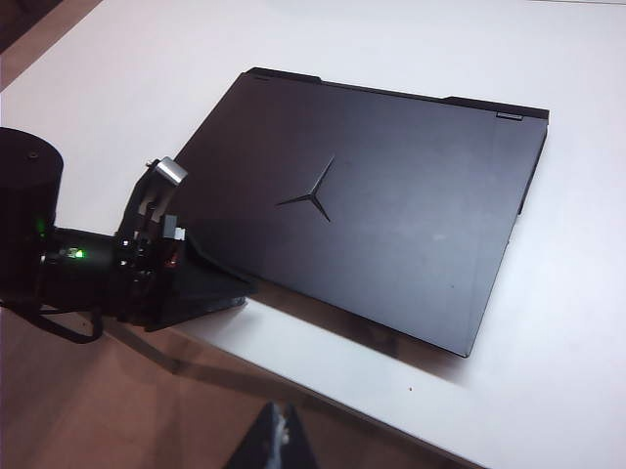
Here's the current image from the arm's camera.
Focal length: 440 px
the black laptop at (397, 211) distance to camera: 40.0cm.
